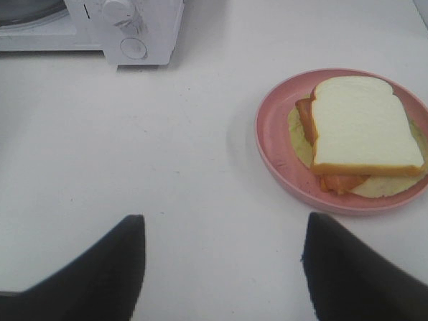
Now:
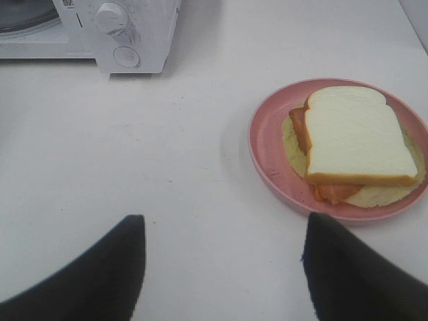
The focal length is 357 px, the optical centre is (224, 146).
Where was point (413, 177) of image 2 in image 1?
[419, 167]
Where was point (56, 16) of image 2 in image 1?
[64, 7]
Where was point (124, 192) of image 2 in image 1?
[133, 182]
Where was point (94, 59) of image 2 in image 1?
[102, 51]
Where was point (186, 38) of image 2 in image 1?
[192, 29]
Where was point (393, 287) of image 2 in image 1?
on the gripper
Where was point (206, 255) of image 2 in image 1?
[213, 243]
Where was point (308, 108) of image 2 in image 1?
[314, 98]
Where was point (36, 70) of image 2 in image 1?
[45, 61]
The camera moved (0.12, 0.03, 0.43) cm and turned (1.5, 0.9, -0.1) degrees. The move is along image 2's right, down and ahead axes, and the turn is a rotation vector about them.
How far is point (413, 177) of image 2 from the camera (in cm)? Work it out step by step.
Match in image 1: (419, 167)
Lens distortion: small
Corrected for the turn = (419, 167) rotated by (-1.5, -0.9, 0.1) degrees = (412, 177)
Disparity in x = 412 - 413 = -1 px, too small to triangulate
Estimated depth ≈ 35.1 cm
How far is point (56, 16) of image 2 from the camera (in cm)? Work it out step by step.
Match in image 1: (64, 7)
Lens distortion: small
Corrected for the turn = (64, 7) rotated by (-1.5, -0.9, 0.1) degrees = (59, 16)
Disparity in x = 59 - 56 = 3 px, too small to triangulate
Estimated depth ≈ 54.7 cm
